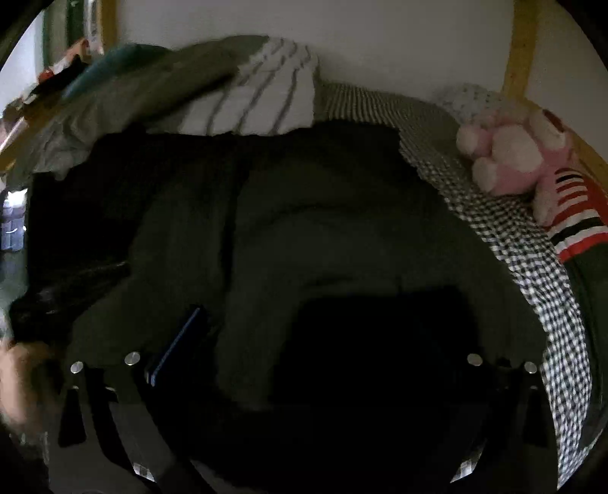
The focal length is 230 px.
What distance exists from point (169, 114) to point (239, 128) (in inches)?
5.89

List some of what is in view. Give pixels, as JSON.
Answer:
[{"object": "pink toy", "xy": [513, 160]}, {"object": "bed post", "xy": [519, 46]}, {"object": "dark garment", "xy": [323, 228]}]

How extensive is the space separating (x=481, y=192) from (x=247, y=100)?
1.599ft

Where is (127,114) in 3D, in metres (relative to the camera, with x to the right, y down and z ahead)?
(-0.313, -0.238, 0.275)

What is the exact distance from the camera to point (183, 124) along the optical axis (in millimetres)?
322

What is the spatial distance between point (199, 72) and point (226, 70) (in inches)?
2.47

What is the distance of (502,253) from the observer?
264 mm

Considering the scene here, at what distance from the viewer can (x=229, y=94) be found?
0.362m

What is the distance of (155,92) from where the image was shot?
28.4 centimetres

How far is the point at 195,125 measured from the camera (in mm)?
322

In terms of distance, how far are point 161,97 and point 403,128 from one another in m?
0.546

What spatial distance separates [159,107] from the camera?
30.2cm

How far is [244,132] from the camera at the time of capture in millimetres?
336

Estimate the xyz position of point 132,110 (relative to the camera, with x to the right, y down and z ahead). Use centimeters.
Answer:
(-30.4, -24.5, 27.5)

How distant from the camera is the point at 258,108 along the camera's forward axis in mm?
360
